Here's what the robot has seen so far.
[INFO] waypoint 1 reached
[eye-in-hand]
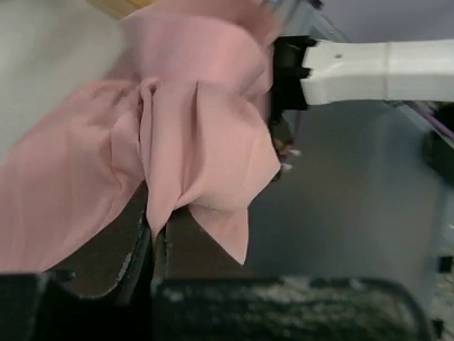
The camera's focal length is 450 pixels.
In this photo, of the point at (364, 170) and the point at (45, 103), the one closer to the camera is the point at (45, 103).
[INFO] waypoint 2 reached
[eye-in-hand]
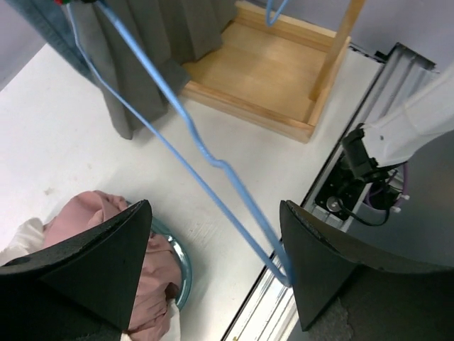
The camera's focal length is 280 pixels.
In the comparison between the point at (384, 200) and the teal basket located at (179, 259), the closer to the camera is the teal basket located at (179, 259).
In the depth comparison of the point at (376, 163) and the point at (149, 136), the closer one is the point at (376, 163).
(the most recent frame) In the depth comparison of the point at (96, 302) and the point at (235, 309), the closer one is the point at (96, 302).
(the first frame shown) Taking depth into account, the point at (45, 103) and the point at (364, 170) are 531 mm apart.
